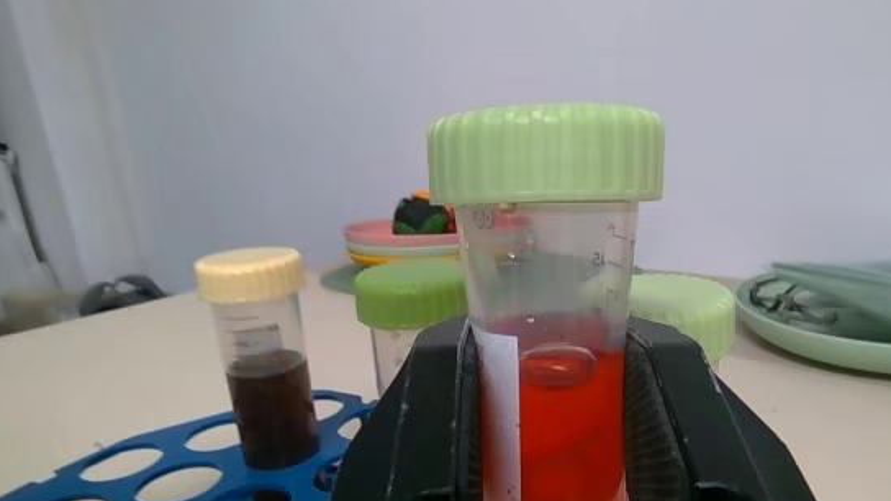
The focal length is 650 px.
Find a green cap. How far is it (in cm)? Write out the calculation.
Location: (524, 153)
Opposite edges: (429, 157), (664, 150)
Apparent size = √((664 - 429)² + (157 - 150)²) = 235 px
Real size ≈ 3.0 cm
Depth = focal length · real size / apparent size = 650 · 3.0 / 235 = 8.3 cm
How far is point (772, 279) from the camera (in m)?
0.455
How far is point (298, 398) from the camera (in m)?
0.224
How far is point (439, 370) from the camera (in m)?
0.081
